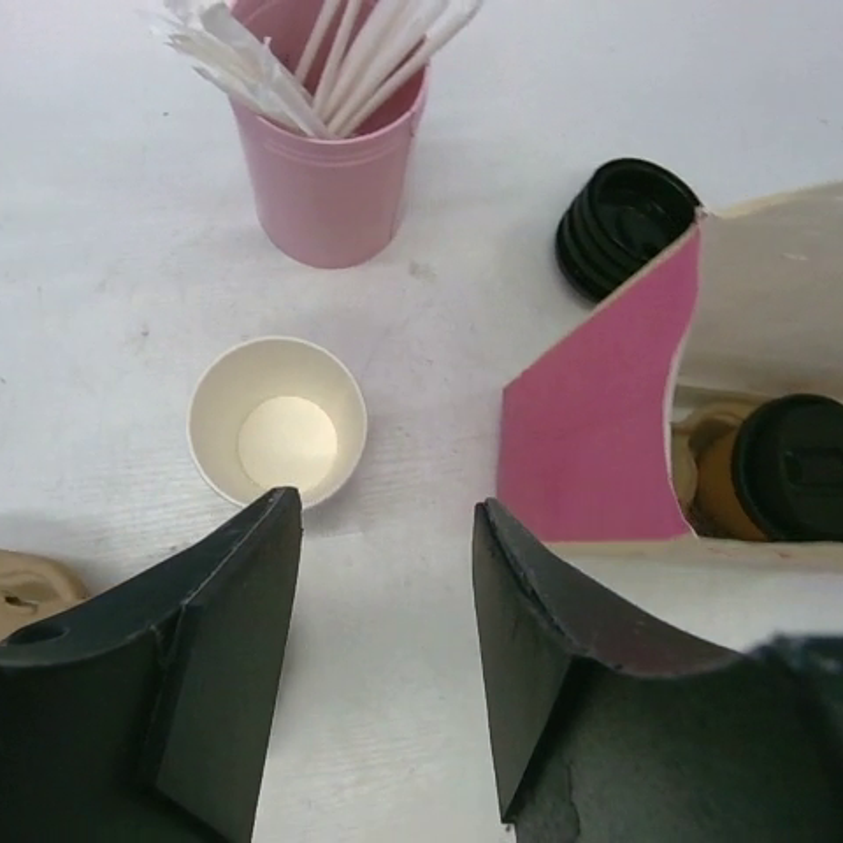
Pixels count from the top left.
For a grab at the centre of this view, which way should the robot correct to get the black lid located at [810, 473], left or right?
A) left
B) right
B) right
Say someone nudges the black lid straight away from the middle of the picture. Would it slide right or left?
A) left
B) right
B) right
